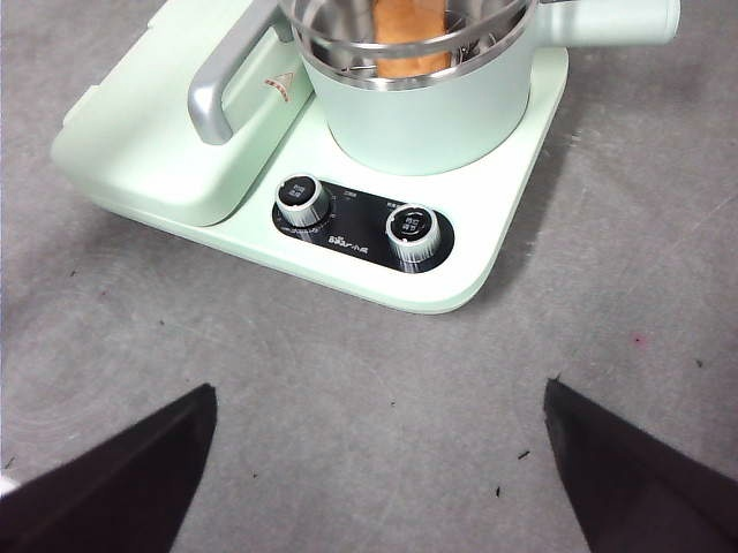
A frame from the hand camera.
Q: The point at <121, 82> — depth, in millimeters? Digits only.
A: 437
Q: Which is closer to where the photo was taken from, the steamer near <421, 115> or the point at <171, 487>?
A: point at <171, 487>
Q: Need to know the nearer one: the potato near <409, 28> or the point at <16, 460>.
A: potato near <409, 28>
